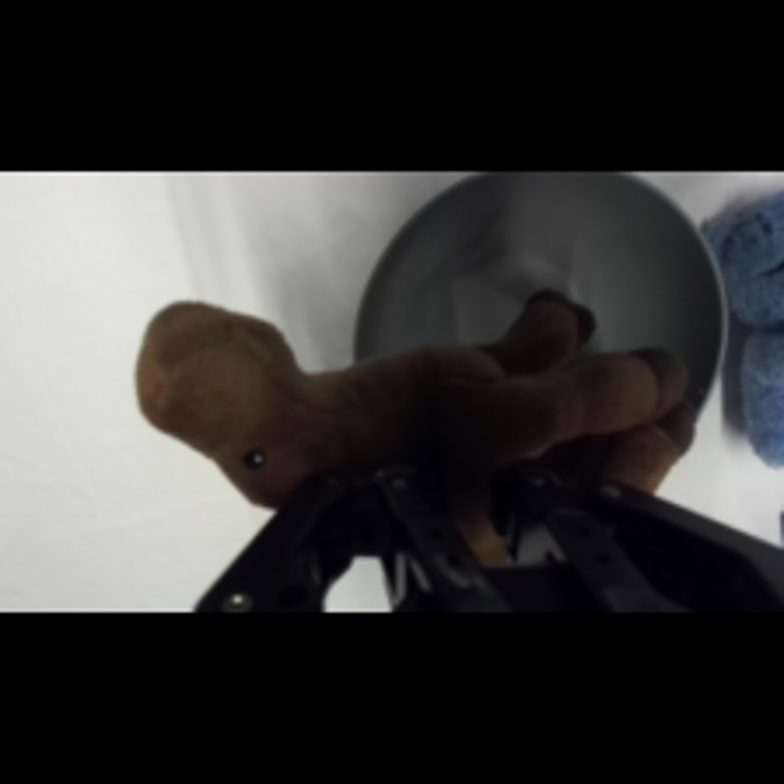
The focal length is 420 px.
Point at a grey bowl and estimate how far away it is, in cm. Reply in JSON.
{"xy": [467, 264], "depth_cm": 23.7}
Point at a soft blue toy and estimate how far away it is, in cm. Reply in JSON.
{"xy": [747, 246], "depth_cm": 21.0}
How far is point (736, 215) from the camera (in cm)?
22.2
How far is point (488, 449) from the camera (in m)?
0.126
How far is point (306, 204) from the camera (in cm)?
24.5
